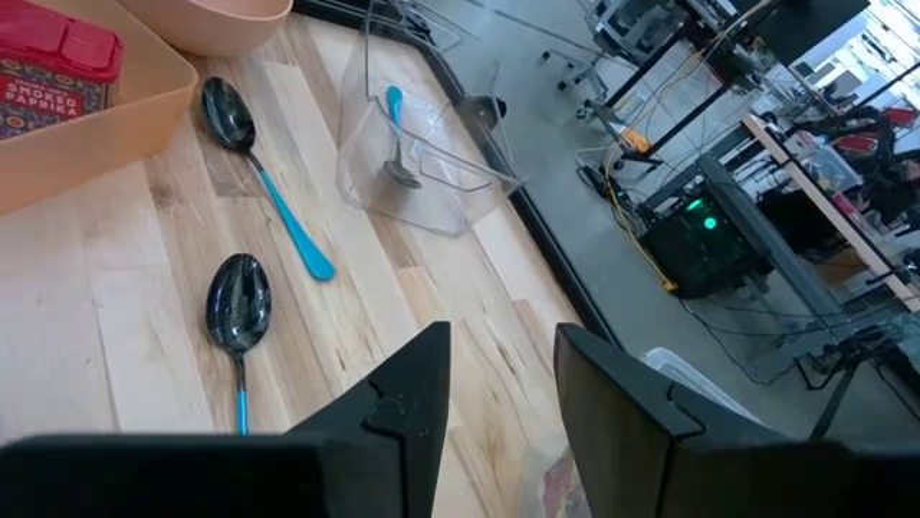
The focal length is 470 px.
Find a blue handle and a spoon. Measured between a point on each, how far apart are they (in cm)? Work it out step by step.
Blue handle: pixel (321, 268), depth ≈ 38.6 cm
Spoon: pixel (232, 124), depth ≈ 39.8 cm
Offset across the image ≈ 14.7 cm
Depth offset = 39.8 − 38.6 = 1.2 cm
Straight-line distance = √(offset across the image² + depth offset²) = √(14.7² + 1.2²) = 14.7 cm
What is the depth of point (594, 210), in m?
2.866
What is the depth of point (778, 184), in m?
2.816
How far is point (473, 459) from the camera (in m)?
0.370
